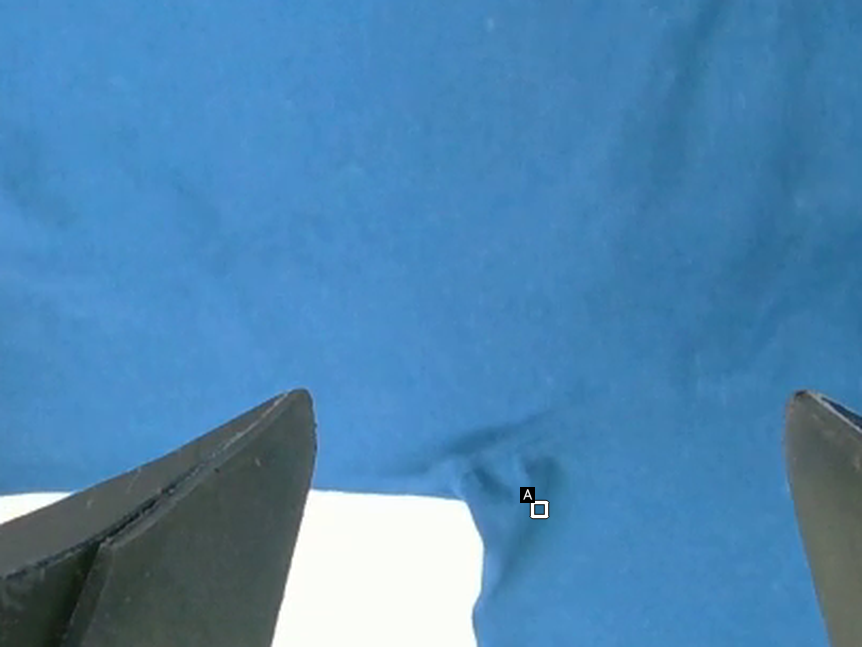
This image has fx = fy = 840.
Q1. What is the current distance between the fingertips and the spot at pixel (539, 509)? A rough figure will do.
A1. 186 mm

